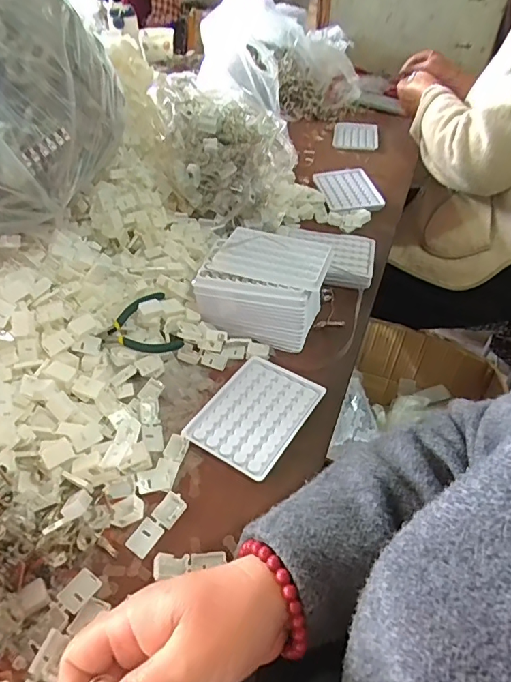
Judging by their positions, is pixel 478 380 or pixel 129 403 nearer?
pixel 129 403

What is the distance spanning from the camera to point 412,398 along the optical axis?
3.259 feet

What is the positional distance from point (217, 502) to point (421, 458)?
0.611ft

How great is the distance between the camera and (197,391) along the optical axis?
501 mm

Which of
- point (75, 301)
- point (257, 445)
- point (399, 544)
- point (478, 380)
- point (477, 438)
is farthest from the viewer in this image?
point (478, 380)

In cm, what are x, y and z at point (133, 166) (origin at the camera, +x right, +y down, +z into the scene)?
(-18.5, -26.3, 70.5)

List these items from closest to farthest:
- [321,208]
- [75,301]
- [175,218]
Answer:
[75,301]
[175,218]
[321,208]

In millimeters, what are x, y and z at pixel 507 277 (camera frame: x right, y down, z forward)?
(506, -128, 938)

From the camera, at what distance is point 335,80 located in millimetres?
1328

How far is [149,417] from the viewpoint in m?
0.466

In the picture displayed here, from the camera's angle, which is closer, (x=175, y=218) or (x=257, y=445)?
(x=257, y=445)

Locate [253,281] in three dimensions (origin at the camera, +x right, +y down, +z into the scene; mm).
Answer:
(-3, -66, 516)

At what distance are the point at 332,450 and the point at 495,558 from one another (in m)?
0.700

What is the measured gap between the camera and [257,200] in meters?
0.703

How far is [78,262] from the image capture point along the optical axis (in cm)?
53.0

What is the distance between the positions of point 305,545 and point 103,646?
0.115 metres

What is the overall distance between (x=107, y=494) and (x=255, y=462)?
0.134 m

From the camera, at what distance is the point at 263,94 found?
1011mm

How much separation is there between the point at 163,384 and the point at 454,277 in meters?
0.699

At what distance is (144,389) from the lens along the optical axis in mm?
490

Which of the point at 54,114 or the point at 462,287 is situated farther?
the point at 462,287

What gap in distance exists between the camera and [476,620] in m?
0.200

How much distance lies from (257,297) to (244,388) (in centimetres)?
10.0
